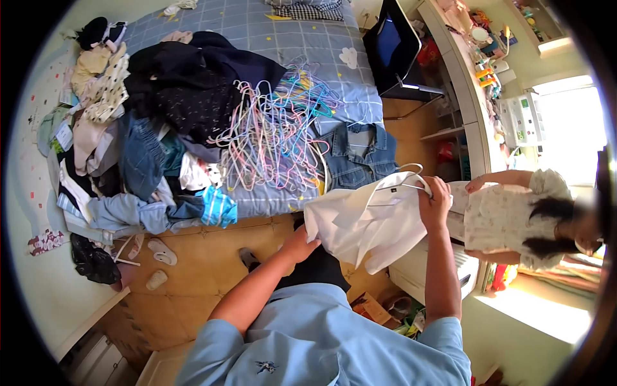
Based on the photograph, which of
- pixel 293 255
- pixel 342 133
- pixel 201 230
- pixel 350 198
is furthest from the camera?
pixel 201 230

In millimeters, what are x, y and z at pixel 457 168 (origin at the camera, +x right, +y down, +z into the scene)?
(1449, -253, 1505)

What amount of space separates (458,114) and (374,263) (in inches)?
62.59

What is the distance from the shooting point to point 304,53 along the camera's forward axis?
2.754 ft

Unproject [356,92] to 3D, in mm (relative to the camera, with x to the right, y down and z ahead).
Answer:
(246, -522, 891)

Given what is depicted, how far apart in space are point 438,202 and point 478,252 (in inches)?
33.23

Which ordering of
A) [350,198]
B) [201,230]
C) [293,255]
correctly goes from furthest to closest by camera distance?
1. [201,230]
2. [293,255]
3. [350,198]

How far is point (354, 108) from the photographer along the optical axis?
0.899m

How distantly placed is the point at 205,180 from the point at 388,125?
1.518m

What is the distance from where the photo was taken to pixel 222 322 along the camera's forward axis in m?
0.278

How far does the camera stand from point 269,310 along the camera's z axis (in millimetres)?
386

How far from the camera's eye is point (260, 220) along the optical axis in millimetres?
1284

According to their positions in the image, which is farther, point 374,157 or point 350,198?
point 374,157

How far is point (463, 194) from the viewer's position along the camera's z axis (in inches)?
33.36

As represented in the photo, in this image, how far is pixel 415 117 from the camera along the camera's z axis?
152.0 cm

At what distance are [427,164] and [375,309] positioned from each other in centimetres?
148.6

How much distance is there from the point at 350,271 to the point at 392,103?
4.655 ft

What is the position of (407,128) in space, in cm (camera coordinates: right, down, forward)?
(91.0, -60.2, 157.6)

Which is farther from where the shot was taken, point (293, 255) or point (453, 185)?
point (453, 185)

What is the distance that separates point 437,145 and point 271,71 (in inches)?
63.44

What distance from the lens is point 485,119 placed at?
794 mm

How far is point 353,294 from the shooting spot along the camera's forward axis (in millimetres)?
1507

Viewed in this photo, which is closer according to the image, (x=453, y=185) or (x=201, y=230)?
(x=453, y=185)
